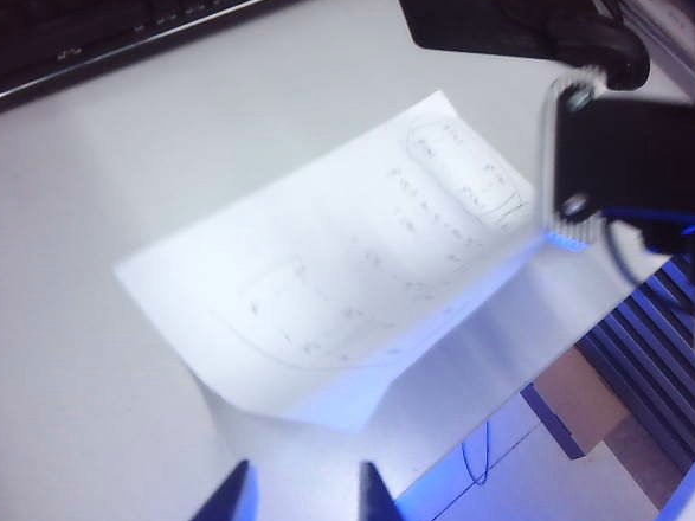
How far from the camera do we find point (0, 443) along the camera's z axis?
249 millimetres

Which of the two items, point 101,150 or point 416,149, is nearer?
point 101,150

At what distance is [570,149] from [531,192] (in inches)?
8.19

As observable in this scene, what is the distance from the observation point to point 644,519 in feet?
3.775

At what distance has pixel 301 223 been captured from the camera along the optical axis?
0.348m

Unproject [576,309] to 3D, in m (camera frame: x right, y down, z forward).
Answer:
(0.160, 0.034, 0.375)

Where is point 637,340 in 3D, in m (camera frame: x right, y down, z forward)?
(0.612, 0.169, 1.128)

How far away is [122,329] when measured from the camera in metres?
0.287

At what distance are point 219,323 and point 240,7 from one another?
0.249 m

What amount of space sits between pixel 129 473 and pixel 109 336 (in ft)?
0.227

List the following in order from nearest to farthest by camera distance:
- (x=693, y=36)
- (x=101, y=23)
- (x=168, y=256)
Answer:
(x=168, y=256)
(x=101, y=23)
(x=693, y=36)

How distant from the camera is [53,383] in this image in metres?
0.266

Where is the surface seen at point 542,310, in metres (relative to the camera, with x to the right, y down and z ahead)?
(0.134, 0.034, 0.367)

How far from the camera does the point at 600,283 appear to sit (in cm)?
39.3

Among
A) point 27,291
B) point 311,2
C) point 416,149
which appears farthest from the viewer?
point 311,2

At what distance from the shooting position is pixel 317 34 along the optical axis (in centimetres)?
44.2

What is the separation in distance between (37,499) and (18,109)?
228 millimetres

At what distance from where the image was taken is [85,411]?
26.4 centimetres

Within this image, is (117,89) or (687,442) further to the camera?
(687,442)

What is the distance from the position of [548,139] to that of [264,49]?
0.884 feet

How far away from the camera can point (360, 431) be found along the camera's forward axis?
0.294m

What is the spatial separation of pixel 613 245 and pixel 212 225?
302 mm

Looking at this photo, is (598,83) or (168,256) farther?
(168,256)
